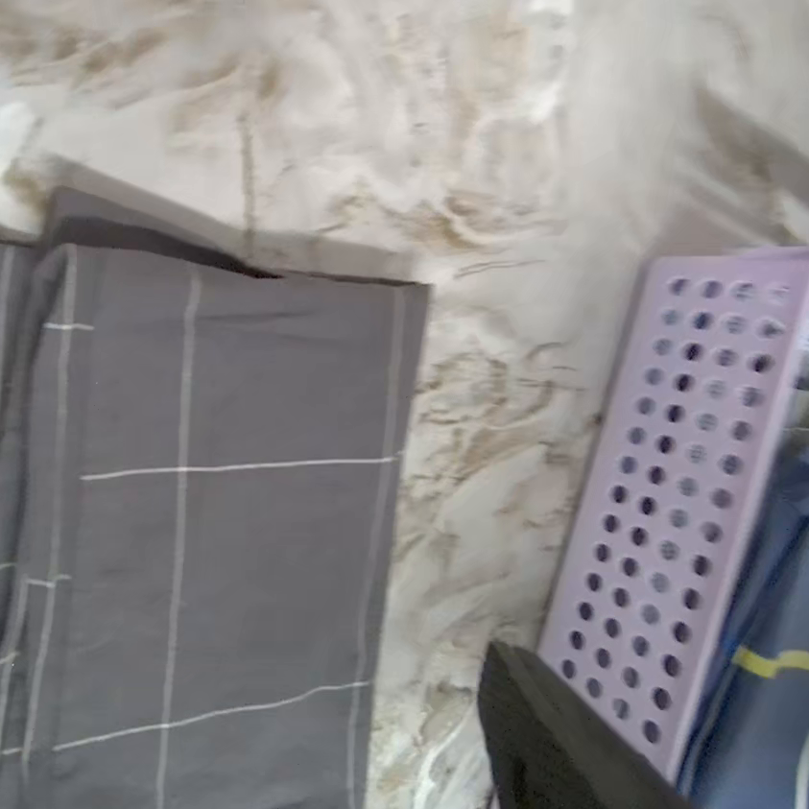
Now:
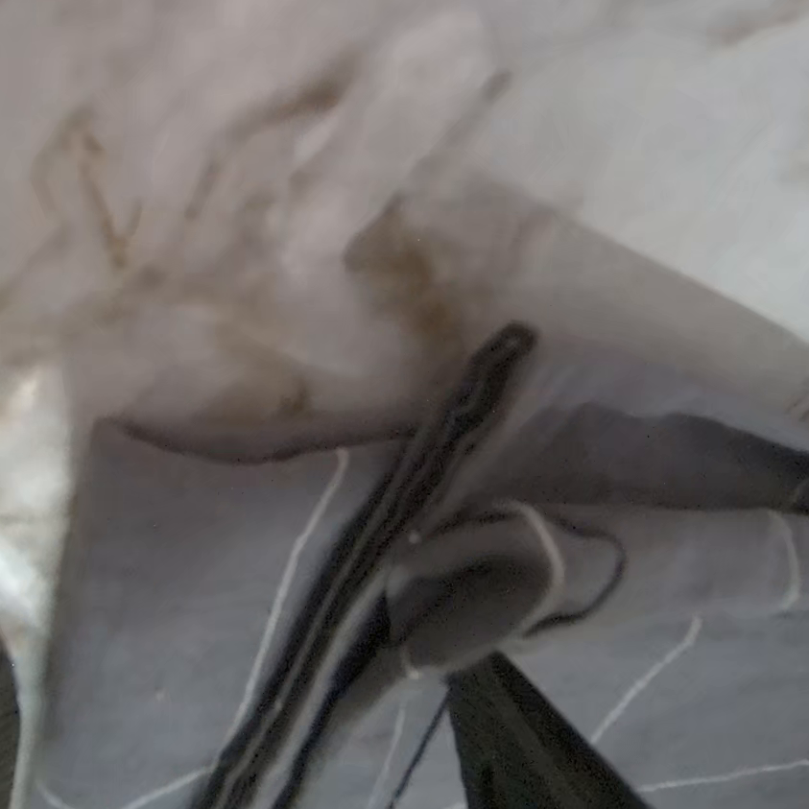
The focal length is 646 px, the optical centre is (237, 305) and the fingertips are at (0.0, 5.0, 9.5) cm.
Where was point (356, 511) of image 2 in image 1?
[23, 273]
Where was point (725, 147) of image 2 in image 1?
[134, 141]
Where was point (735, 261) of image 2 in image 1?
[165, 184]
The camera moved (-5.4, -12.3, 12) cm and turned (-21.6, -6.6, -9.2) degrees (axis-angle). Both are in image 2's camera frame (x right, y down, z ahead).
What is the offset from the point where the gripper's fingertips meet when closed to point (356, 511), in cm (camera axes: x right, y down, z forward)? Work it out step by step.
In image 1: (23, 273)
Lens distortion: small
Corrected for the turn = (23, 273) rotated by (21.6, 6.6, 9.2) degrees = (115, -14)
Parallax in y = -14 − 511 = -525 px
Pixels from centre = -14 − 305 = -319 px
Depth = (focal length × move down − pixels from centre × move ahead) ÷ parallax = (646 × (-12.3) − (-319) × 12) ÷ (-525) = (-7945.8 − (-3828)) ÷ (-525) = -4117.8 ÷ (-525) = 7.8 cm
Right of the camera = (x − centre x) × depth ÷ focal length = (356 − 237) × 7.8 ÷ 646 = 1.4 cm
Down from the camera = (y − centre y) × depth ÷ focal length = (511 − 305) × 7.8 ÷ 646 = 2.5 cm
Offset = (right, down, depth) − fingertips = (1.4, 2.5, 7.8) − (0.0, 5.0, 9.5) = (1.4, -2.5, -1.7) cm
Between the fingers? no
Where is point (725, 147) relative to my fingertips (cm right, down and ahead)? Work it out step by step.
In image 1: (134, 141)
Lens distortion: small
Corrected for the turn = (134, 141) rotated by (21.6, 6.6, 9.2) degrees = (252, -169)
Parallax in x = 252 − 725 = -473 px
Pixels from centre = 252 − 237 = 15 px
Depth = (focal length × move right − pixels from centre × move ahead) ÷ parallax = (646 × (-5.4) − 15 × 12) ÷ (-473) = (-3488.4 − 180) ÷ (-473) = -3668.4 ÷ (-473) = 7.8 cm
Right of the camera = (x − centre x) × depth ÷ focal length = (725 − 237) × 7.8 ÷ 646 = 5.9 cm
Down from the camera = (y − centre y) × depth ÷ focal length = (147 − 305) × 7.8 ÷ 646 = -1.9 cm
Offset = (right, down, depth) − fingertips = (5.9, -1.9, 7.8) − (0.0, 5.0, 9.5) = (5.9, -6.9, -1.7) cm
Between the fingers? no
